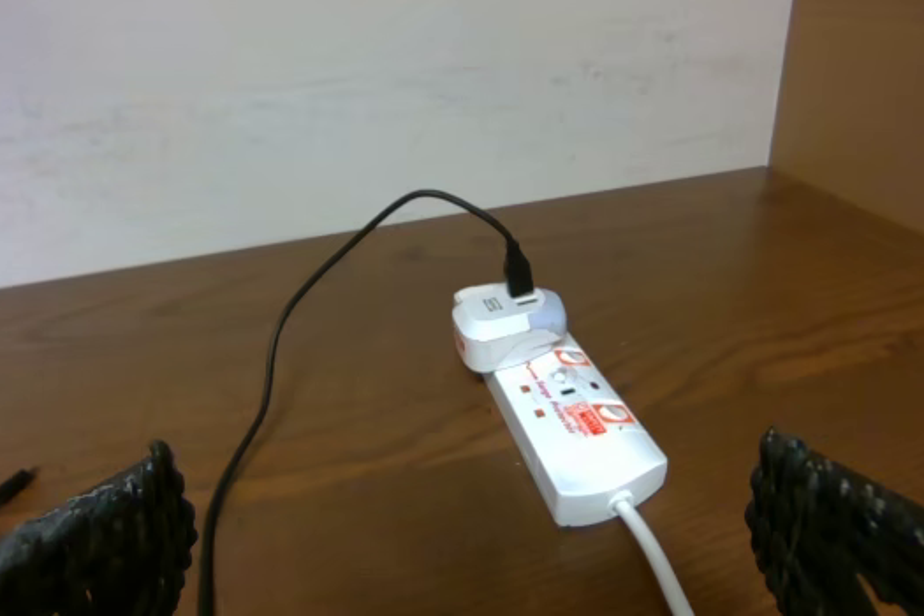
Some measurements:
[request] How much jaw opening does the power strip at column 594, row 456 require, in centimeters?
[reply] ~6.3 centimeters.
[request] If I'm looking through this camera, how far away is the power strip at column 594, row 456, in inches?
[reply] ~11.3 inches.
